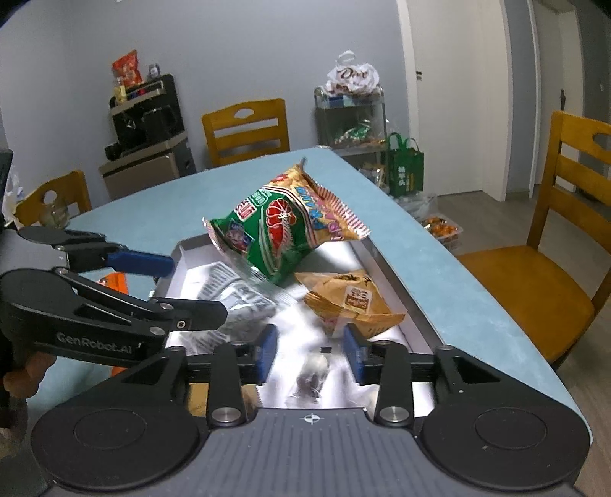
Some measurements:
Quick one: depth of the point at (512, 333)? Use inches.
around 6.9 in

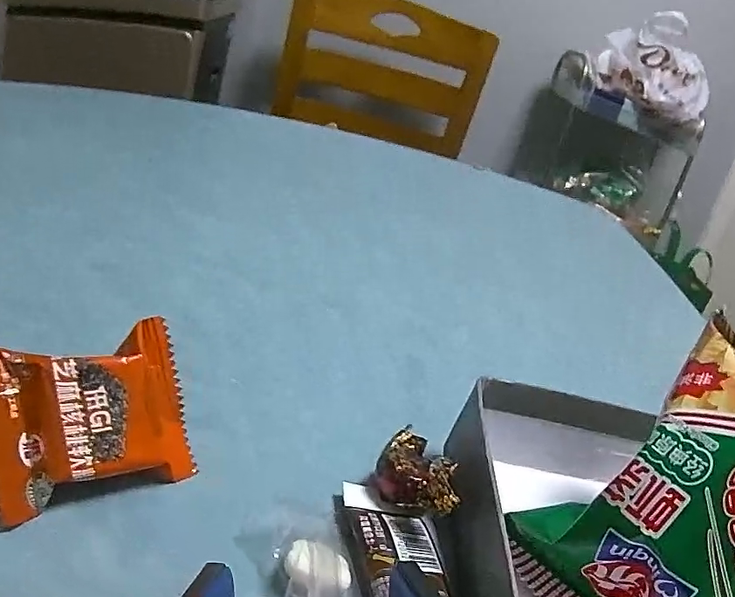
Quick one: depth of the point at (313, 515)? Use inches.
around 8.3 in

